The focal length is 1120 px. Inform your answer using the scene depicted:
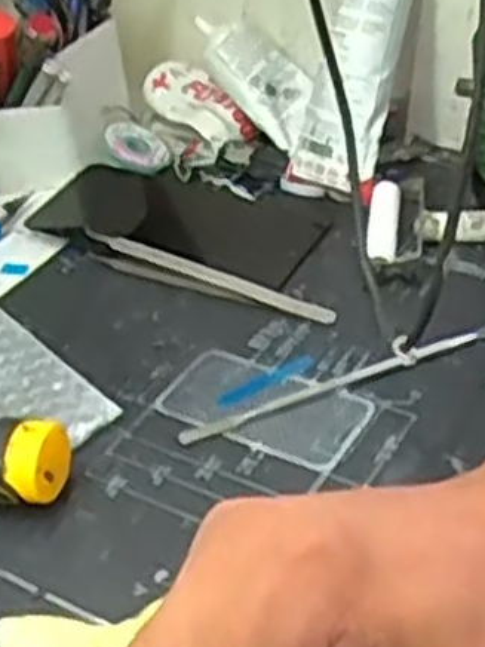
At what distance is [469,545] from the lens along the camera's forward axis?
10.89 inches

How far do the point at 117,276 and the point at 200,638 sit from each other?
1.167 ft

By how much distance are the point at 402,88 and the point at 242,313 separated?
18.7cm

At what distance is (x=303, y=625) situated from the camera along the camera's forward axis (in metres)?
0.245

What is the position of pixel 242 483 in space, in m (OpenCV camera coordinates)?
(0.000, 0.064, 0.461)

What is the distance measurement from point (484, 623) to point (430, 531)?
25 millimetres

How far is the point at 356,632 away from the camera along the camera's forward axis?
0.825 ft

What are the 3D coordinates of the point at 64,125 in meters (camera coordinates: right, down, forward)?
(-0.103, -0.114, 0.644)

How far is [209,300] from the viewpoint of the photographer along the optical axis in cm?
55.6

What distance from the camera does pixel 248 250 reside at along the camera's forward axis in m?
0.820

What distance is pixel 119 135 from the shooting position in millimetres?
678

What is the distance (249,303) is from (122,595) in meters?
0.175

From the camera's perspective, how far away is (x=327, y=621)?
0.817 ft

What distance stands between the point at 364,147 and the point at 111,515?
25.7 centimetres

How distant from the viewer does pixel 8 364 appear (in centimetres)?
51.3

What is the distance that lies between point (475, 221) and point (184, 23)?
24.6cm

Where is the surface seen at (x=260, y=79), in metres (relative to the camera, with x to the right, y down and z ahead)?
(0.011, -0.144, 0.654)

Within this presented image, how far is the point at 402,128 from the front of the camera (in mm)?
658

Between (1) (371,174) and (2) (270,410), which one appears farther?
(1) (371,174)
